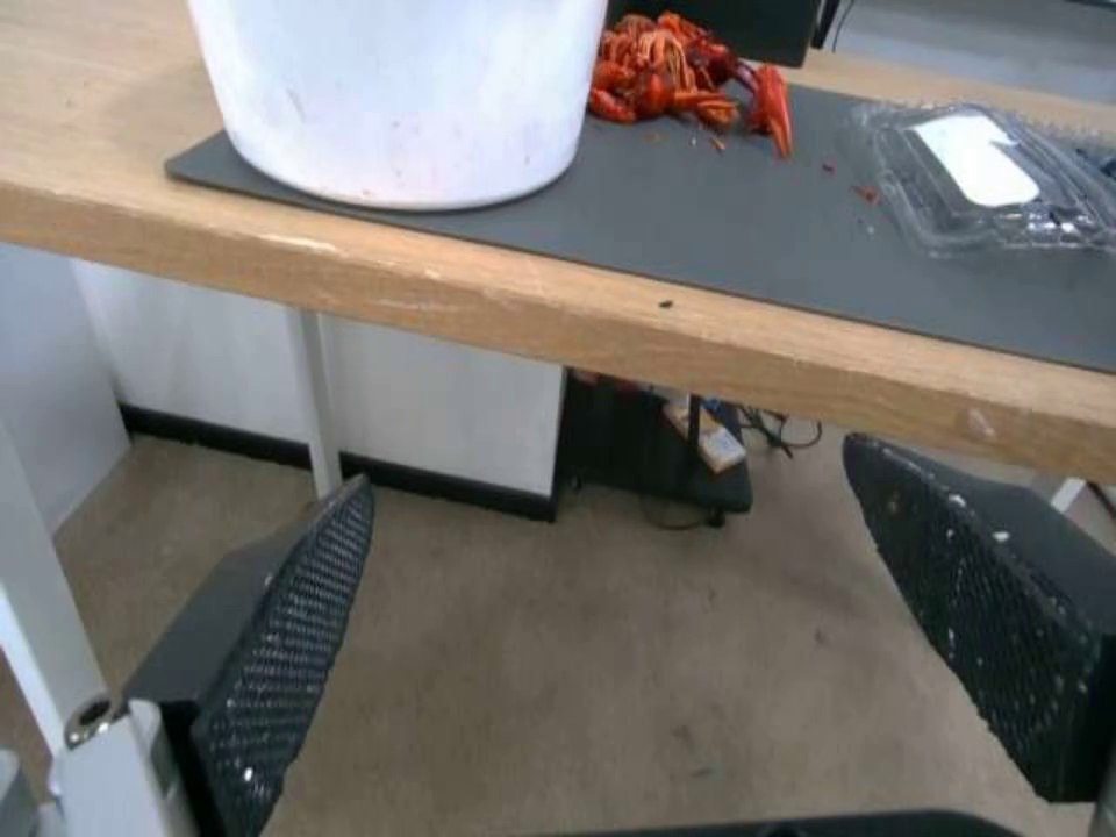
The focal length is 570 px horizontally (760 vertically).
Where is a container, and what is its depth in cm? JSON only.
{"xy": [373, 102], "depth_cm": 21.4}
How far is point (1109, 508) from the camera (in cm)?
149.0
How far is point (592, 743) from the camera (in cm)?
89.7
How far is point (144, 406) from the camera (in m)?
1.16
